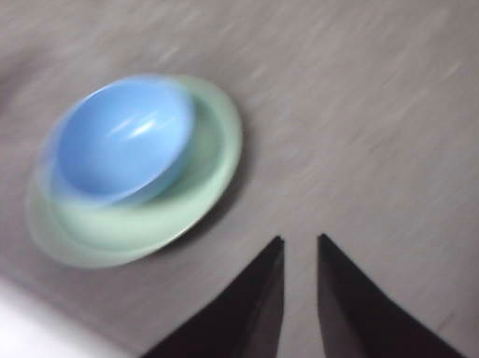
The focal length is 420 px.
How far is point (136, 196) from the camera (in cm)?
36.9
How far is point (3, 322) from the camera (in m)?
0.374
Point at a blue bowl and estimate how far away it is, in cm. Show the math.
Position in the image: (118, 147)
Edge pixels: (50, 142), (191, 137)
Span in the image = √((191 − 50)² + (142 − 137)²) = 141 px
True span ≈ 13.4 cm
Distance from the camera = focal length × true span ÷ span in the image = 420 × 13.4 ÷ 141 = 39.9 cm
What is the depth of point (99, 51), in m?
0.542
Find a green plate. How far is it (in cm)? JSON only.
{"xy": [82, 234], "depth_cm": 41.0}
